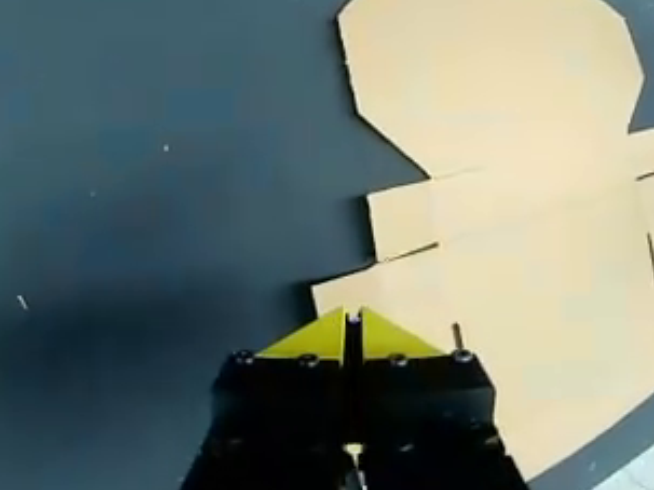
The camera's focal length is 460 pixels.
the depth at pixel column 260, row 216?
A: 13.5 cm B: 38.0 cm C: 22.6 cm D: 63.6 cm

C

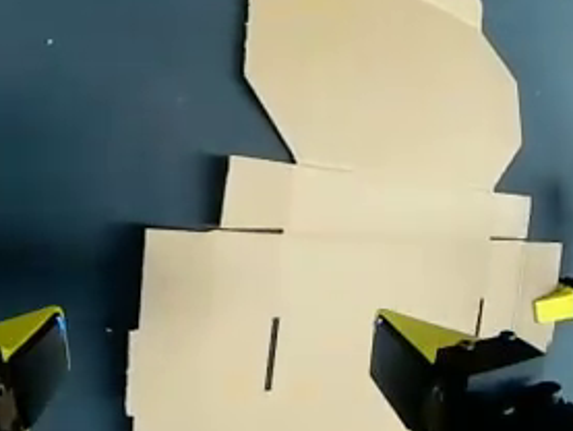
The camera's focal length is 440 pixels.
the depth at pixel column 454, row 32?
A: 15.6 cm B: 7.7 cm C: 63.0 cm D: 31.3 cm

D

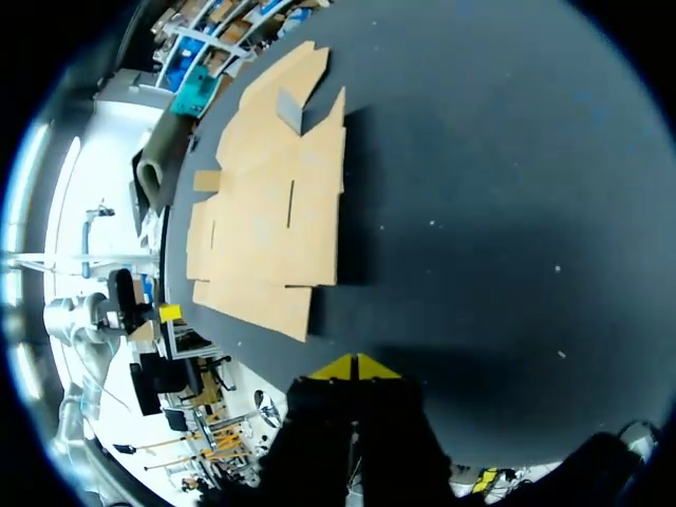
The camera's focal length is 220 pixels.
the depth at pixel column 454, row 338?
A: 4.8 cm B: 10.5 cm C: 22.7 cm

B

